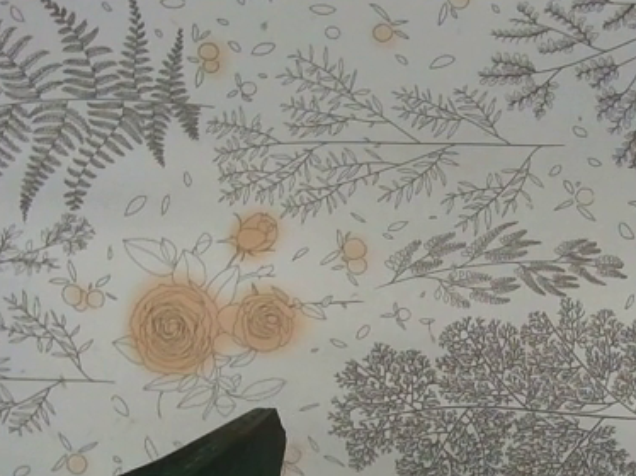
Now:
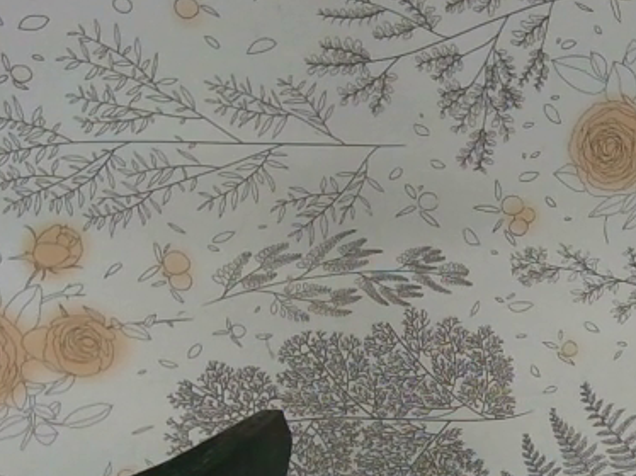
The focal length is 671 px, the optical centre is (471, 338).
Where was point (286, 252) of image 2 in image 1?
[452, 241]
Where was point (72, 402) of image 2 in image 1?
[251, 375]
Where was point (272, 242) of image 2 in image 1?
[441, 231]
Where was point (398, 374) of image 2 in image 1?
[553, 365]
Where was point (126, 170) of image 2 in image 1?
[321, 167]
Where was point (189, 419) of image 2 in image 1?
[352, 399]
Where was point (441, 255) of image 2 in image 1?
[597, 248]
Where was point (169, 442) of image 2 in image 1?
[331, 421]
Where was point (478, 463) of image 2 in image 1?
[632, 466]
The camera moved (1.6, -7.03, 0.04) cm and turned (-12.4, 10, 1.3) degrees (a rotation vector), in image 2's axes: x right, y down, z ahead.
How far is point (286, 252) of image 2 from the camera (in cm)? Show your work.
Match in image 1: (452, 241)
Lens distortion: small
With the camera's turn undone = (452, 241) rotated by (12.4, -10, -1.3) degrees = (324, 83)
Disparity in y = 83 − 252 = -169 px
Pixels from centre = 83 − 338 = -255 px
Depth = (focal length × move down − pixels from centre × move ahead) ÷ disparity = (671 × (-7.03) − (-255) × 0.04) ÷ (-169) = (-4717.13 − (-10.2)) ÷ (-169) = -4706.93 ÷ (-169) = 27.9 cm
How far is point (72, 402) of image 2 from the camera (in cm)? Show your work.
Match in image 1: (251, 375)
Lens distortion: small
With the camera's turn undone = (251, 375) rotated by (12.4, -10, -1.3) degrees = (107, 232)
Disparity in y = 232 − 402 = -170 px
Pixels from centre = 232 − 338 = -106 px
Depth = (focal length × move down − pixels from centre × move ahead) ÷ disparity = (671 × (-7.03) − (-106) × 0.04) ÷ (-170) = (-4717.13 − (-4.24)) ÷ (-170) = -4712.89 ÷ (-170) = 27.7 cm
